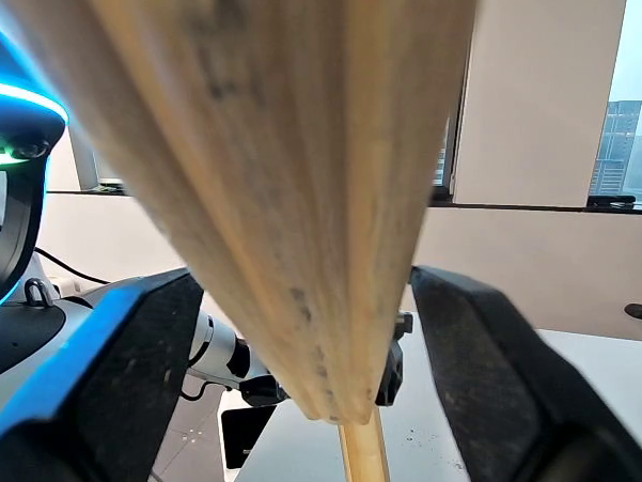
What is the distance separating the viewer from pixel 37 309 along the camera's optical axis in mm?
236

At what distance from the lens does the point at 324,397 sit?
0.328ft

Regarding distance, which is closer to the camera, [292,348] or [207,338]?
[292,348]

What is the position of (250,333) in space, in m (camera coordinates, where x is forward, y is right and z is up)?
(0.077, -0.017, -0.022)

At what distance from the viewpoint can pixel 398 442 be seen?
1.570ft

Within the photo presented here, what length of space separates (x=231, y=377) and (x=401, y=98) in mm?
408

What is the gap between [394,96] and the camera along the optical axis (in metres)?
0.048

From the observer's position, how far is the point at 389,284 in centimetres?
6.7

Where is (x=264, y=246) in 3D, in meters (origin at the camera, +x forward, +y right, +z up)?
(0.061, -0.011, -0.001)

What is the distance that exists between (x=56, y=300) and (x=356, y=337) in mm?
280

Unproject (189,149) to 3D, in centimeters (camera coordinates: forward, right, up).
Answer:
(5.1, -2.1, 1.4)

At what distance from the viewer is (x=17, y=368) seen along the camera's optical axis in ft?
0.615

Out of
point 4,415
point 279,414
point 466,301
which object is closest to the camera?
point 4,415

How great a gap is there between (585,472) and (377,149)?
0.054m

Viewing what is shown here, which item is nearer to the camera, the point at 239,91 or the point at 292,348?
the point at 239,91

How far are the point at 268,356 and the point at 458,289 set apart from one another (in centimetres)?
5.1

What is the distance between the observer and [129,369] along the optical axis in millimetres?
62

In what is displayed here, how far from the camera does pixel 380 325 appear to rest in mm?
77

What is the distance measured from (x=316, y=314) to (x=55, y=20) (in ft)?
0.203

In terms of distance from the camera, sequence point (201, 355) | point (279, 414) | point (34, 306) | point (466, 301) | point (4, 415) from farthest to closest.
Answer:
point (279, 414) → point (201, 355) → point (34, 306) → point (466, 301) → point (4, 415)

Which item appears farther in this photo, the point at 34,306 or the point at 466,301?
the point at 34,306

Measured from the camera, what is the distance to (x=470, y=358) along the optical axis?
0.066m

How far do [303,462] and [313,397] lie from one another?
0.438 metres
